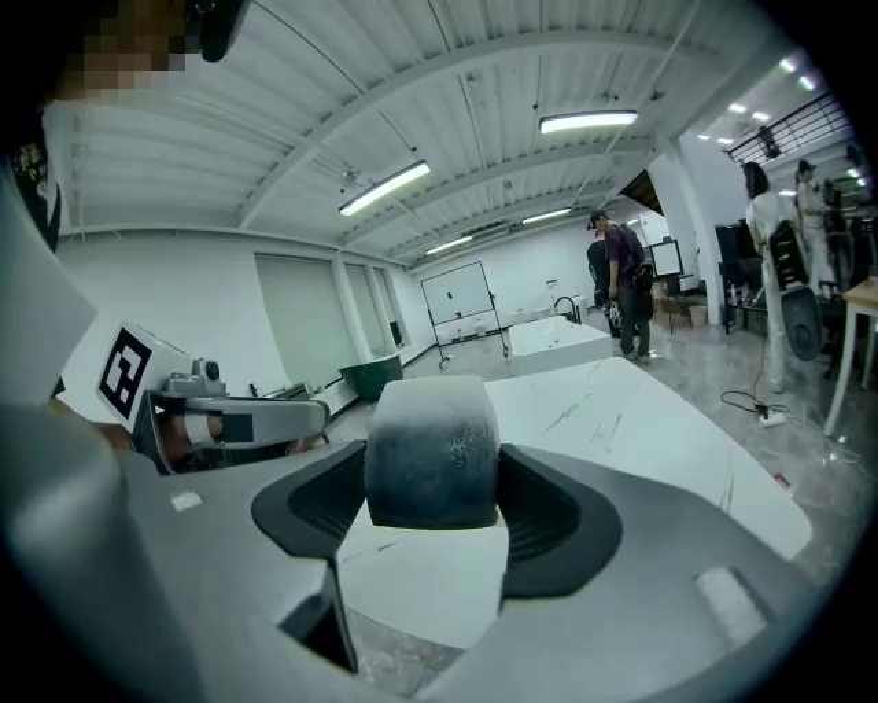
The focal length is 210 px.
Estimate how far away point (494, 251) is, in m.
4.968
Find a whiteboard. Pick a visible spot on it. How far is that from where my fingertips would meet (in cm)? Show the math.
Where the fingertips would meet: pixel (422, 443), depth ≈ 10.7 cm
Whiteboard: pixel (456, 294), depth ≈ 376.0 cm
Forward = object depth − fingertip depth = 376.0 − 10.7 = 365.3 cm
Right of the fingertips ≈ 38.4 cm
Down from the fingertips ≈ -99.9 cm
Distance = √(forward² + right² + down²) = √(365.3² + 38.4² + (-99.9)²) = 380.7 cm
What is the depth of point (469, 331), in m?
5.169
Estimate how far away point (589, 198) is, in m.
3.591
